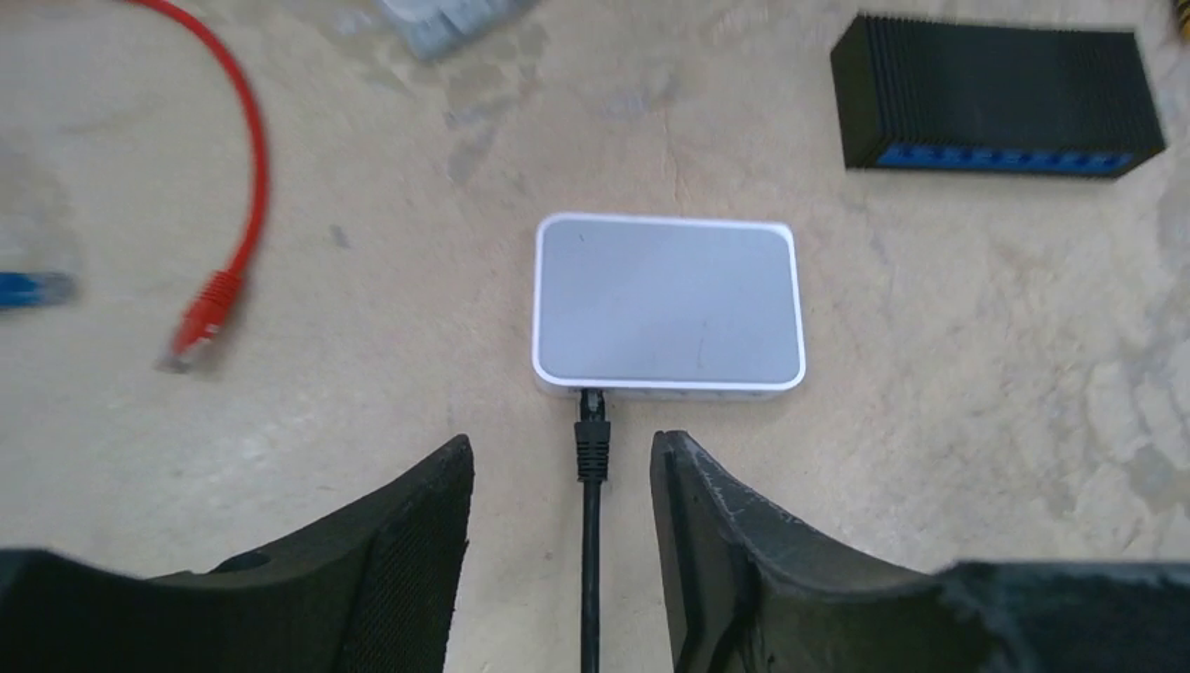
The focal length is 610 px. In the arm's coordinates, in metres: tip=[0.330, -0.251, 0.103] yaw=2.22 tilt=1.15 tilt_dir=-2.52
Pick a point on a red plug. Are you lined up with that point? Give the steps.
Red plug: at (208, 311)
Going straight down, the gripper lands at: (565, 473)
Gap right in the picture ≈ -0.135 m
Gap up in the picture ≈ 0.055 m
Picture right, in the arm's axes = (cos(yaw), sin(yaw)) = (cos(2.22), sin(2.22)) = (-0.605, 0.797)
Picture up, in the arm's axes = (-sin(yaw), cos(yaw)) = (-0.797, -0.605)
Move = gap right × picture right + gap up × picture up = -0.135 × (-0.605, 0.797) + 0.055 × (-0.797, -0.605) = (0.038, -0.141) m
Goal = tip + move = (0.330, -0.251) + (0.038, -0.141) = (0.368, -0.392) m
Length of the move = √(0.038² + (-0.141)²) = 0.146 m
Lined up (within 0.02 m)? 0.146 ≥ 0.02, so no
